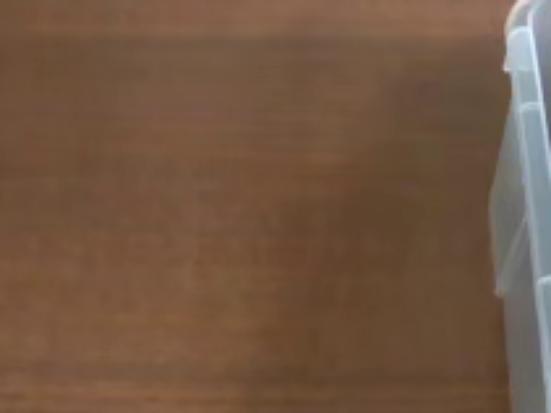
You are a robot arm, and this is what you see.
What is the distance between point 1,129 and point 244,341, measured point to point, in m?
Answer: 0.211
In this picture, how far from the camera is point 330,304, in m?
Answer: 0.461
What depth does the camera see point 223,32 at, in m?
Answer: 0.571
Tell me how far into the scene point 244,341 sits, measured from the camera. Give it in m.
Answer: 0.448
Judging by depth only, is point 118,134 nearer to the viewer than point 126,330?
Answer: no
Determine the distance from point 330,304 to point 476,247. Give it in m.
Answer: 0.089
